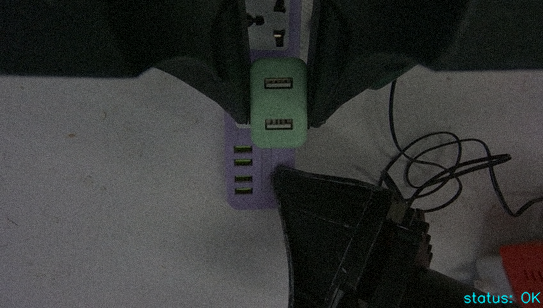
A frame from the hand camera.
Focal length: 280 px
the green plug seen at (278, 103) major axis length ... 4 centimeters
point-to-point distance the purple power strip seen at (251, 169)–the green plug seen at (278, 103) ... 8 centimeters
